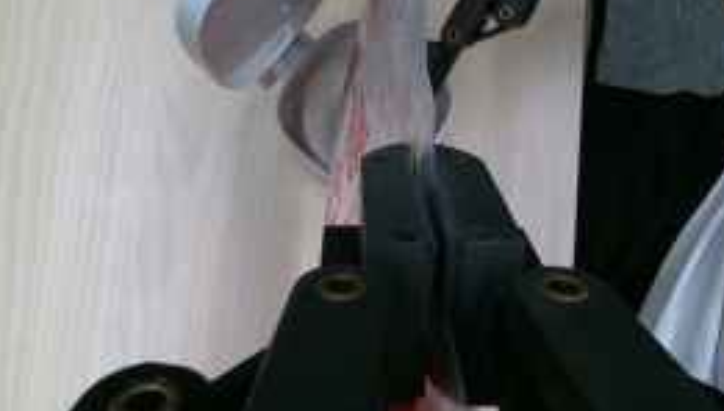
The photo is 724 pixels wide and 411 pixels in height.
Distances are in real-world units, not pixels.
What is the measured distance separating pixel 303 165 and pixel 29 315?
0.214 metres

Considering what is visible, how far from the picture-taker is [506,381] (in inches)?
3.27

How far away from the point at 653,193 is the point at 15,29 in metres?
0.457

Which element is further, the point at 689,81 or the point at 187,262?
the point at 689,81

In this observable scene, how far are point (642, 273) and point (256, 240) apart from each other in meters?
0.275

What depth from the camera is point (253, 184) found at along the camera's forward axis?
14.90 inches

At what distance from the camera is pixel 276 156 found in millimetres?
380

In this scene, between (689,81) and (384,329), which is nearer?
(384,329)

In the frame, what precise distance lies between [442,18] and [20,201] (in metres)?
0.291

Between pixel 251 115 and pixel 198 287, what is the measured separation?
11.2 cm

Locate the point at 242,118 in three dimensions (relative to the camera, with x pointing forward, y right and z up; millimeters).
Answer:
(384, -76, 56)

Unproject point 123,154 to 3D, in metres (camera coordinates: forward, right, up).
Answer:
(0.382, -0.150, 0.032)

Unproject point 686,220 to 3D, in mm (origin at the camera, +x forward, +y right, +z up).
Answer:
(427, 234, -11)

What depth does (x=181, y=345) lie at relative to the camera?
14.41 inches

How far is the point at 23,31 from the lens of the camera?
0.395m

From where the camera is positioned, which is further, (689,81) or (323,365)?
(689,81)

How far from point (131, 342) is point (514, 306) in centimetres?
33.8

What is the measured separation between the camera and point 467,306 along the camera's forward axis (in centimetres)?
8.6

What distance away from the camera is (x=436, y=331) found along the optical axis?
0.091m

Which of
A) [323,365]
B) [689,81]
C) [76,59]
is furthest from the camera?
[689,81]

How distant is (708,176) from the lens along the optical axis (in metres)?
0.432

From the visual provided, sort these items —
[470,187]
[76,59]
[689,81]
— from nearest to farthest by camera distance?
[470,187]
[76,59]
[689,81]

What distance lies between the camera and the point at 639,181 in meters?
0.444
